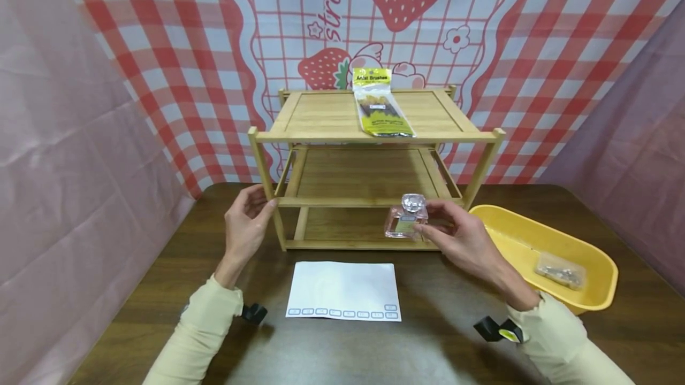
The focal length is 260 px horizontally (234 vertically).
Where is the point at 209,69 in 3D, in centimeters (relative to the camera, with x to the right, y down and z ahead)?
(-25.0, -26.5, 50.9)

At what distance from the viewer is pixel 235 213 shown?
15.91 inches

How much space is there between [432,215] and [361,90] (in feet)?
0.970

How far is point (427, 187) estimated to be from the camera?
484 millimetres

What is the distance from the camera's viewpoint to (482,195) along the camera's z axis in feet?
2.274

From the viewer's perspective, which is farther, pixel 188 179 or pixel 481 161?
pixel 188 179

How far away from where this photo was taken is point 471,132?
14.36 inches

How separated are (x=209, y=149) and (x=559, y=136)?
85.6 centimetres

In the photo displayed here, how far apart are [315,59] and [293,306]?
0.509 meters

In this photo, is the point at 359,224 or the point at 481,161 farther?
the point at 359,224

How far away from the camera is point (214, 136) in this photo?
25.13 inches

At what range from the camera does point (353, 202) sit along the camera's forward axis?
18.11 inches

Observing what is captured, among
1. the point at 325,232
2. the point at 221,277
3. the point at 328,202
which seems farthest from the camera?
the point at 325,232

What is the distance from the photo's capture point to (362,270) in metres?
0.513

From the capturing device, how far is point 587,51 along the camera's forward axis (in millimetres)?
485

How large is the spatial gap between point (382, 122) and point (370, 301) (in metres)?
0.340

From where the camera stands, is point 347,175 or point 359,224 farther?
point 359,224

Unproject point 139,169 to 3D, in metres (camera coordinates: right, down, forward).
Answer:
(-0.370, -0.047, 0.488)

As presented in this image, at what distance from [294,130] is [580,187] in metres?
0.733

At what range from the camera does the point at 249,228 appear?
406 mm

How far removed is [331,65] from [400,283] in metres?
0.478

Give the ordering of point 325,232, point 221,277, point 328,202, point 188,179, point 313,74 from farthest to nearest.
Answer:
point 188,179 → point 325,232 → point 313,74 → point 328,202 → point 221,277

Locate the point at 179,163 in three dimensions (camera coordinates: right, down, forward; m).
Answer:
(-0.377, -0.076, 0.621)
